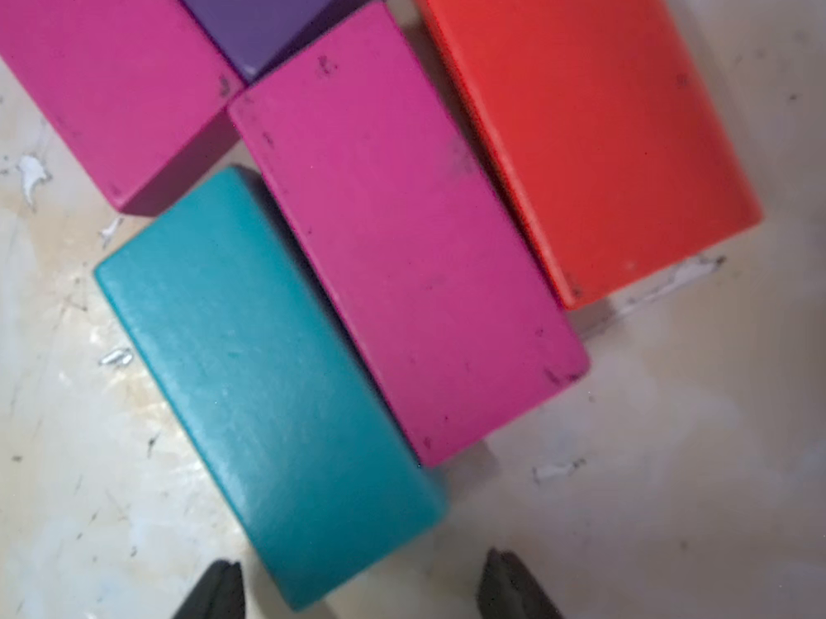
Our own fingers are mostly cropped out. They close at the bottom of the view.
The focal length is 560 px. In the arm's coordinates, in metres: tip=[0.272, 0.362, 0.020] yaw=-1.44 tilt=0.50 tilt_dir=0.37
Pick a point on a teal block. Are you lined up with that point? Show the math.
Teal block: at (265, 378)
Where the gripper would land: (367, 574)
Gap right in the image ~ -0.014 m
Gap up in the image ~ 0.035 m
Image right, in the arm's axes = (cos(yaw), sin(yaw)) = (cos(-1.44), sin(-1.44)) = (0.130, -0.991)
Image up, in the arm's axes = (-sin(yaw), cos(yaw)) = (0.991, 0.130)
Move = gap right * image right + gap up * image up = -0.014 * (0.130, -0.991) + 0.035 * (0.991, 0.130) = (0.033, 0.018) m
New position = tip + move = (0.272, 0.362) + (0.033, 0.018) = (0.305, 0.380) m
Length of the move = sqrt(0.033**2 + 0.018**2) = 0.038 m
Lined up (within 0.02 m)? 0.038 >= 0.02, so no
